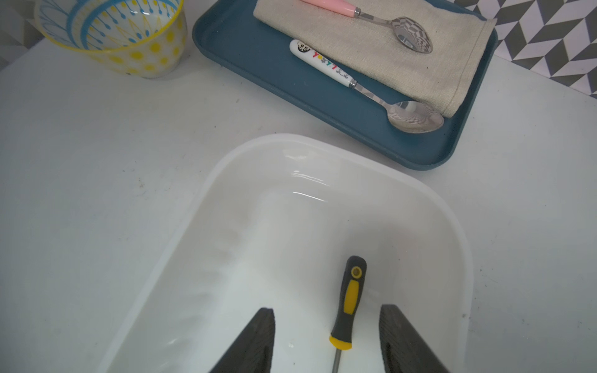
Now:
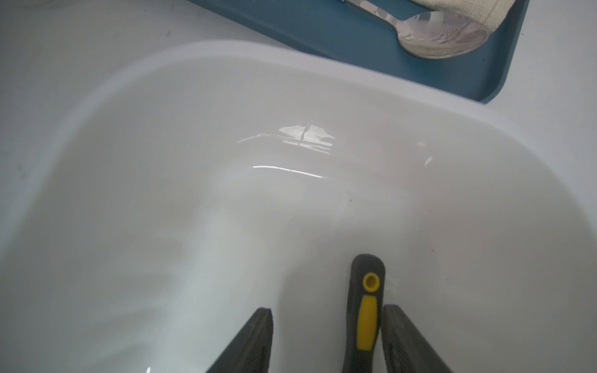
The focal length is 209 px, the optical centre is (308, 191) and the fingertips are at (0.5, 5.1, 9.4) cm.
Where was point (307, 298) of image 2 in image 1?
[316, 278]
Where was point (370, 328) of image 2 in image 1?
[353, 300]
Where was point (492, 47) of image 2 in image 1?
[450, 125]
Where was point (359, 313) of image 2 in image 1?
[347, 290]
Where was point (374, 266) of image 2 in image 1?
[360, 263]
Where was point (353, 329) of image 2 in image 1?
[342, 299]
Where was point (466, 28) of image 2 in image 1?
[431, 116]
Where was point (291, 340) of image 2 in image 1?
[304, 304]
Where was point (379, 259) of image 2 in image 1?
[363, 259]
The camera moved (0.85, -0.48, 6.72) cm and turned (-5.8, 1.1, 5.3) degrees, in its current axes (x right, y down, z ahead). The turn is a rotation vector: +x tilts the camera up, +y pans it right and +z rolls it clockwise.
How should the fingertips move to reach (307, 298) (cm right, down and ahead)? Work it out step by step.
Same point in image 1: (316, 278)
Lens distortion: small
With the camera's turn undone = (316, 278) rotated by (5.8, -1.1, -5.3) degrees = (319, 253)
Shift in y = 253 - 298 = -45 px
Pixels from centre = 253 - 191 = 62 px
Depth = (focal length * move down - pixels from centre * move ahead) / shift = (209 * (-0.48) - 62 * 6.72) / (-45) = (-100.32 - 416.64) / (-45) = -516.96 / (-45) = 11.5 cm
Right of the camera ~ -0.1 cm
Down from the camera ~ 5.5 cm
Offset = (right, down, depth) - fingertips = (-0.1, 5.5, 11.5) - (0.5, 5.1, 9.4) = (-0.6, 0.4, 2.1) cm
Between the fingers? no
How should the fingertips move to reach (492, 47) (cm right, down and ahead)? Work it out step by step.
Same point in image 1: (450, 125)
Lens distortion: small
With the camera's turn undone = (450, 125) rotated by (5.8, -1.1, -5.3) degrees = (442, 89)
Shift in x = 442 - 492 = -50 px
Pixels from centre = 442 - 308 = 134 px
Depth = (focal length * move right - pixels from centre * move ahead) / shift = (209 * 0.85 - 134 * 6.72) / (-50) = (177.65 - 900.48) / (-50) = -722.83 / (-50) = 14.5 cm
Right of the camera ~ 12.8 cm
Down from the camera ~ -9.5 cm
Offset = (right, down, depth) - fingertips = (12.8, -9.5, 14.5) - (0.5, 5.1, 9.4) = (12.3, -14.6, 5.1) cm
Between the fingers? no
